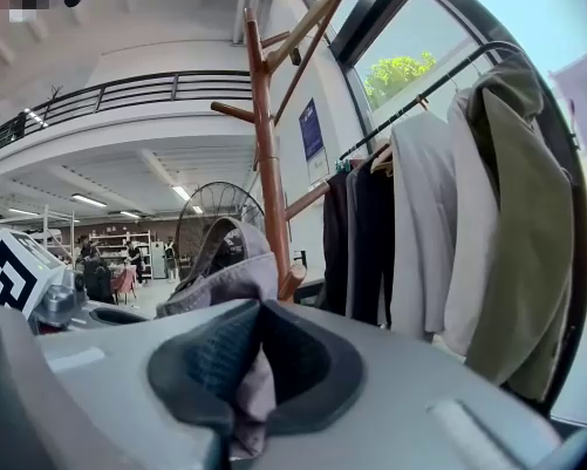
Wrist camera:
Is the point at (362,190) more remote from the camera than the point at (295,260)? No.
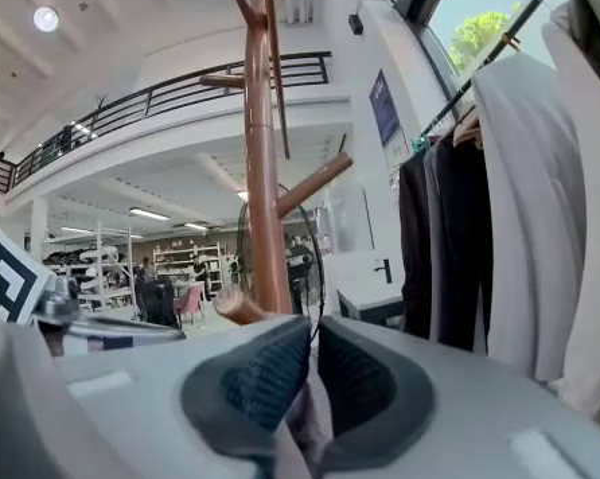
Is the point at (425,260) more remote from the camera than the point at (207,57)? No.
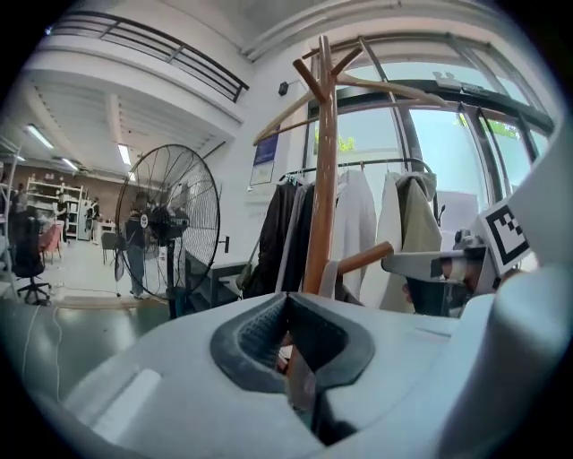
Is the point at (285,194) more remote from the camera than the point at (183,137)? No.
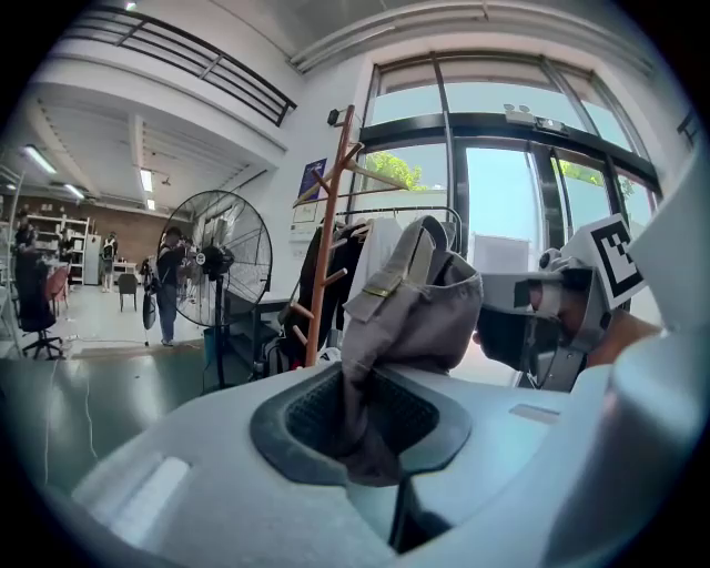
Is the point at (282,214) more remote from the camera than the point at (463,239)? Yes.
